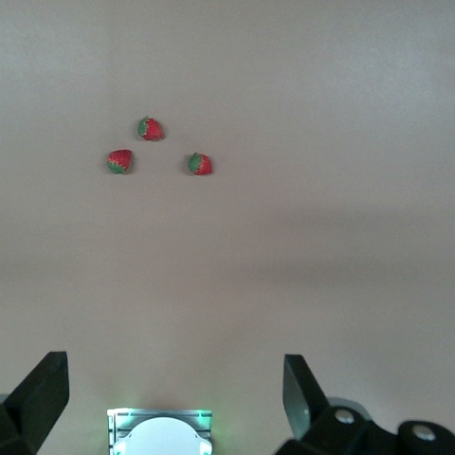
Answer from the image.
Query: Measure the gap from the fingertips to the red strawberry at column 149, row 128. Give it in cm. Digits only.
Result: 41.5
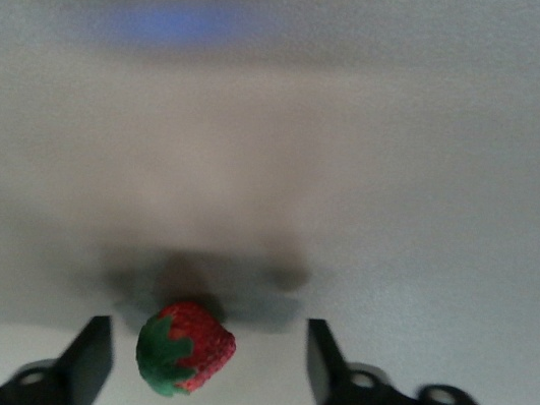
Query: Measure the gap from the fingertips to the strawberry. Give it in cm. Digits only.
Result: 3.2
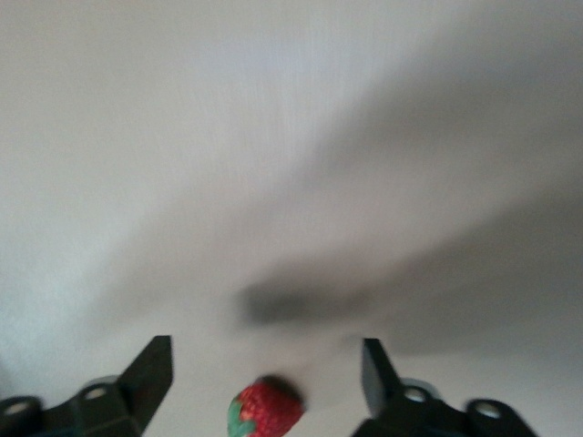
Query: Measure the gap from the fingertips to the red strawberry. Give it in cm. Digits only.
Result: 4.4
